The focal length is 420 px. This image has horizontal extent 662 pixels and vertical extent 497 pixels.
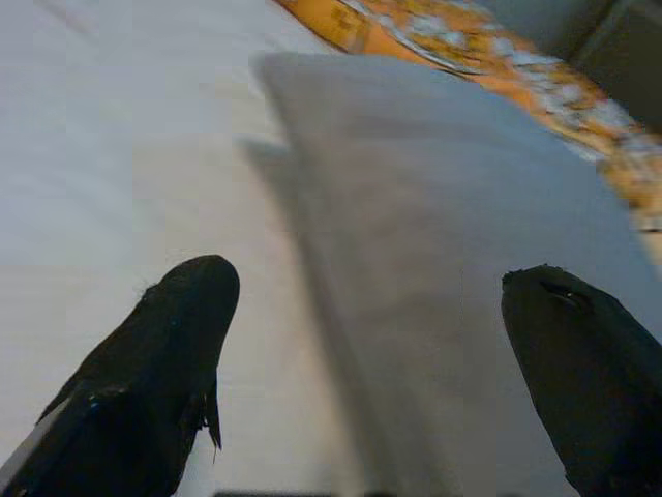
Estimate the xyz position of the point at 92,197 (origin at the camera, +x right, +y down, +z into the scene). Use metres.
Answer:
(-0.171, -0.038, 0.299)

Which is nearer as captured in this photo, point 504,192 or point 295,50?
point 504,192

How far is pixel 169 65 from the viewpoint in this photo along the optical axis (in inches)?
17.69

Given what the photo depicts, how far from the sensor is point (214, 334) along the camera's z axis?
8.6 cm

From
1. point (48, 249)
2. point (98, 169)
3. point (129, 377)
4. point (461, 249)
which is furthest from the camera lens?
point (98, 169)

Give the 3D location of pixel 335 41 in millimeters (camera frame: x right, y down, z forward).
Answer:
(3, -321, 646)

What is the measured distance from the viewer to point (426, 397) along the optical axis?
0.586 feet

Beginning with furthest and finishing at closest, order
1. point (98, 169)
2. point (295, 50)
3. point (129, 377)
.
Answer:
point (295, 50), point (98, 169), point (129, 377)

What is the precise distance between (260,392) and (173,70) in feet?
1.185

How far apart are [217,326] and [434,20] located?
0.974 meters

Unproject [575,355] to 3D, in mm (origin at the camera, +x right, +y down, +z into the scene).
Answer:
(43, 19, 75)

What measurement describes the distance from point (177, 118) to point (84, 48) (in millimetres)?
134

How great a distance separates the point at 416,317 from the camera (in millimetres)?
205

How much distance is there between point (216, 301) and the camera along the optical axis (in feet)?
0.287

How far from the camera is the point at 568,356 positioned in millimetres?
77

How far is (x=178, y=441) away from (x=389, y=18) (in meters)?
0.874

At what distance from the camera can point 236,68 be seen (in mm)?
491

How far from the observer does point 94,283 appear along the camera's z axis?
0.257 metres

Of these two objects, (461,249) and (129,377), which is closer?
(129,377)

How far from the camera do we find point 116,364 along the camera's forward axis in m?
0.062

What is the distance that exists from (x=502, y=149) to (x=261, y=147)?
0.223 metres

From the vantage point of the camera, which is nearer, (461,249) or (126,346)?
(126,346)

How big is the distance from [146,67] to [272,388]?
1.190ft
